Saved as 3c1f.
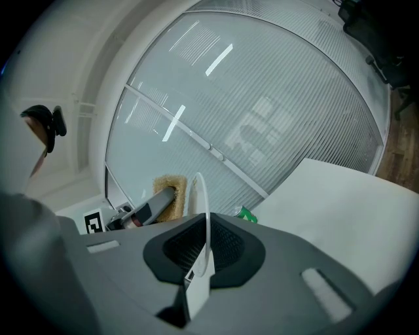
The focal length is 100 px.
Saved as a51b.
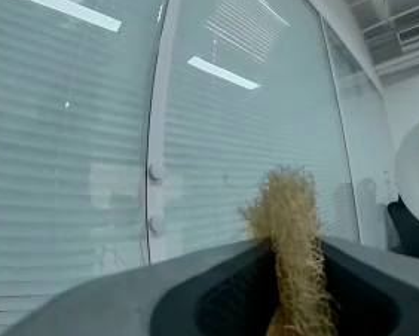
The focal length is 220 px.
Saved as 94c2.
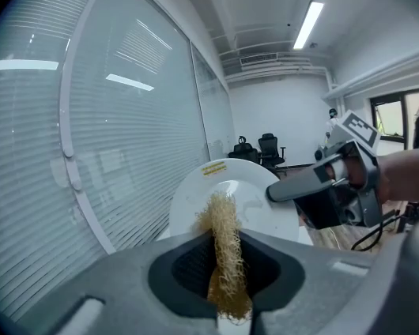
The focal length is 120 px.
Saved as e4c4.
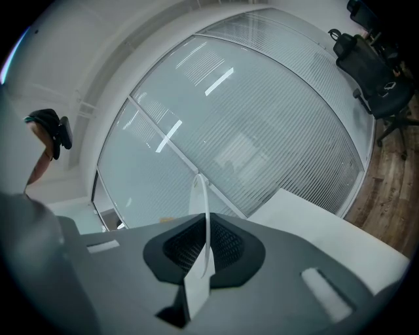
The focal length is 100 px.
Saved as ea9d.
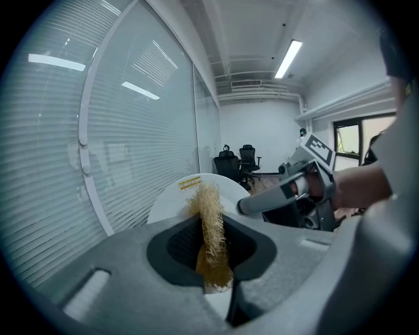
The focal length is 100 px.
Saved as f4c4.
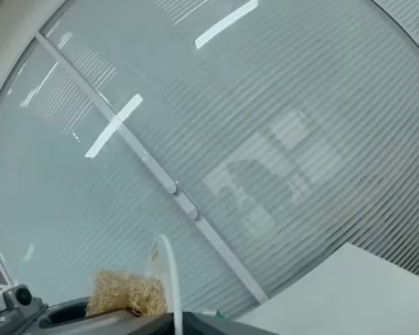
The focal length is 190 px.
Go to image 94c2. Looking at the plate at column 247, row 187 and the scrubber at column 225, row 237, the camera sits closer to the scrubber.
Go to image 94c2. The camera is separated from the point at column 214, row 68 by 179.8 cm.
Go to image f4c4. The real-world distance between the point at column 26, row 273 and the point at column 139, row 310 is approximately 106.0 cm.
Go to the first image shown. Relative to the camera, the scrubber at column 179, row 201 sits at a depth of 15.5 cm.
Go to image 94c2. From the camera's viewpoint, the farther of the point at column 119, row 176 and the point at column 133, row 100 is the point at column 133, row 100.
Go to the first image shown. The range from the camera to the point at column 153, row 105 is 62.1 cm.
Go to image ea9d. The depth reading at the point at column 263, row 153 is 308.5 cm.
